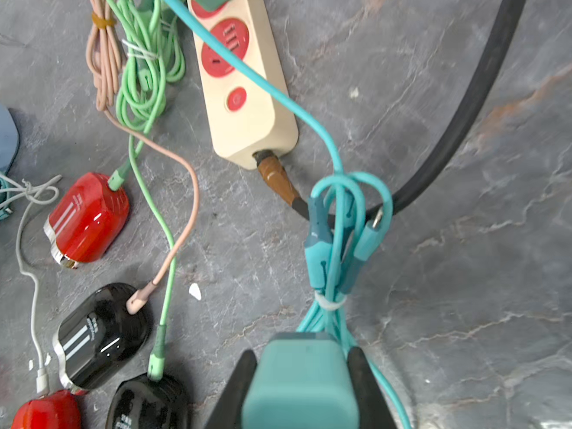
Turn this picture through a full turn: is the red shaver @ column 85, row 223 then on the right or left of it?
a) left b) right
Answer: a) left
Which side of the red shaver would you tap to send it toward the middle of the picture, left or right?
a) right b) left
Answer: b) left
